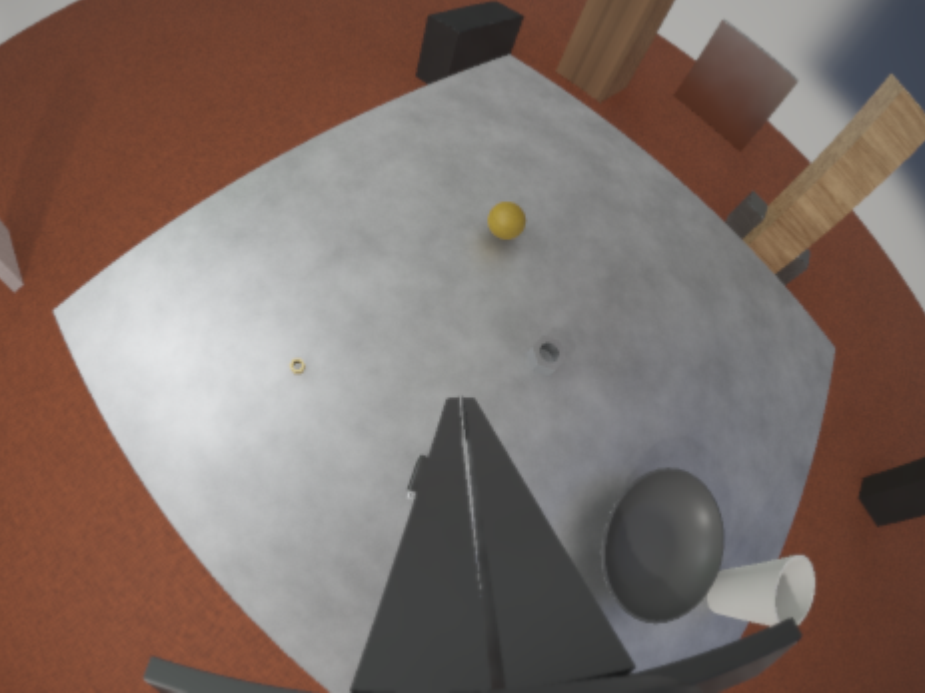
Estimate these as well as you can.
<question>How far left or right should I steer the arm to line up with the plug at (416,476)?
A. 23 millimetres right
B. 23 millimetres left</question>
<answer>B. 23 millimetres left</answer>
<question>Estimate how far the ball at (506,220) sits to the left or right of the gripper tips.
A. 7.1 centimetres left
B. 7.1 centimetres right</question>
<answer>B. 7.1 centimetres right</answer>
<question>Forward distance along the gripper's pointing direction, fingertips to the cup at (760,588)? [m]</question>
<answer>0.016 metres</answer>
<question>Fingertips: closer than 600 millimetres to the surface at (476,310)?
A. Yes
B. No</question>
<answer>A. Yes</answer>
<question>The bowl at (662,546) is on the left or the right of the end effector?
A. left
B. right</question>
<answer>B. right</answer>
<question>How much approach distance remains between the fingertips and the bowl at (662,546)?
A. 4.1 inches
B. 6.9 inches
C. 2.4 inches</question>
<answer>A. 4.1 inches</answer>
